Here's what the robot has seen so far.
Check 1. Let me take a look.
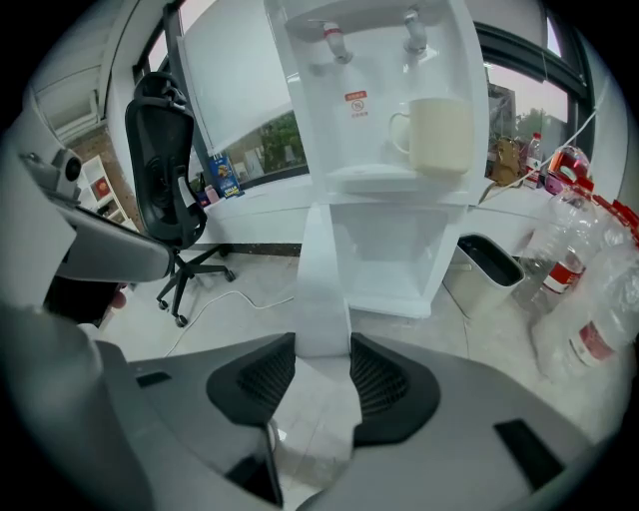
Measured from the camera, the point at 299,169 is eight hundred five millimetres away.
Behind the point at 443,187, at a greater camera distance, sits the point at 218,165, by six hundred thirty-five millimetres.
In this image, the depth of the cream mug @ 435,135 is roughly one hundred fifteen millimetres.
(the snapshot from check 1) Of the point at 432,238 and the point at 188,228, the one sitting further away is the point at 188,228.
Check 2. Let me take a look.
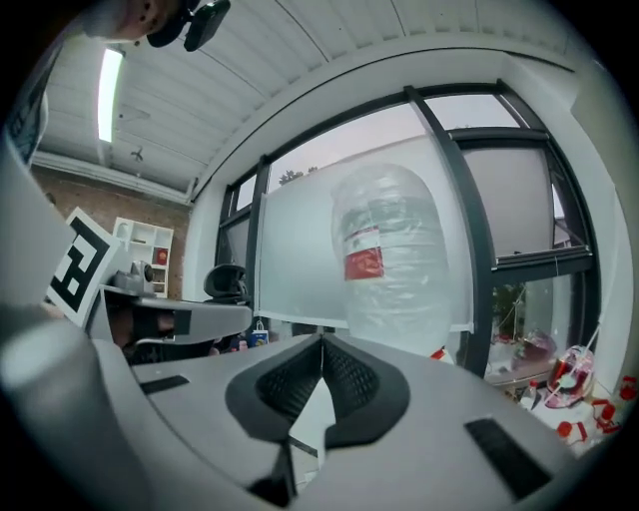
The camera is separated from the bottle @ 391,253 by two hundred thirty-six millimetres.
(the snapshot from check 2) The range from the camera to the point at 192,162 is one thousand six hundred sixty-nine millimetres.
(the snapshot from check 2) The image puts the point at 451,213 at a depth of six hundred two millimetres.
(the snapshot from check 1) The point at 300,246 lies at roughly eight hundred six millimetres from the camera.
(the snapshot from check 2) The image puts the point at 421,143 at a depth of six hundred ninety-four millimetres.
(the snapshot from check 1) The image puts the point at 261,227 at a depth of eight hundred three millimetres.
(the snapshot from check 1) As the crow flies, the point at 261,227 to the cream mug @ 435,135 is eight hundred twenty-eight millimetres.
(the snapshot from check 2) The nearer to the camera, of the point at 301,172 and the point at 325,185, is the point at 325,185.
